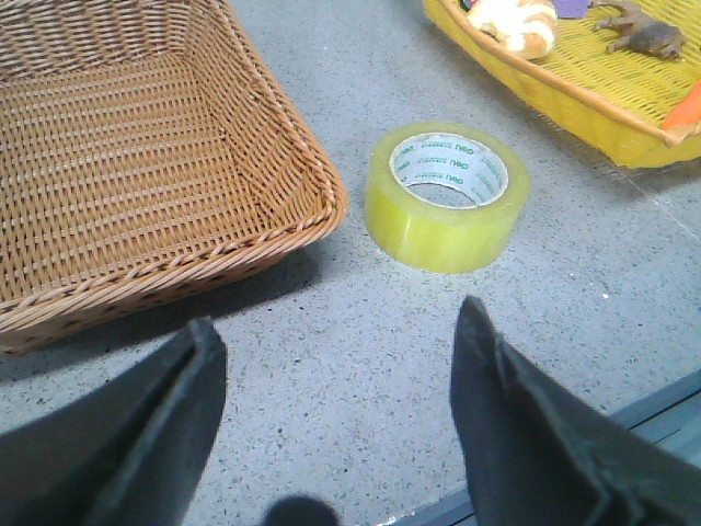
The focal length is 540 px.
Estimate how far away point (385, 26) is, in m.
0.60
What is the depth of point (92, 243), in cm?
34.5
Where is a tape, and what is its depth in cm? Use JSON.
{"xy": [434, 236], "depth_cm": 34.3}
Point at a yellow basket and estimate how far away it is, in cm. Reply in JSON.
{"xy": [611, 82], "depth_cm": 53.4}
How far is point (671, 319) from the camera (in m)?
0.35
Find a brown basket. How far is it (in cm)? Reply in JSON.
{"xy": [164, 174], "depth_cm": 39.4}
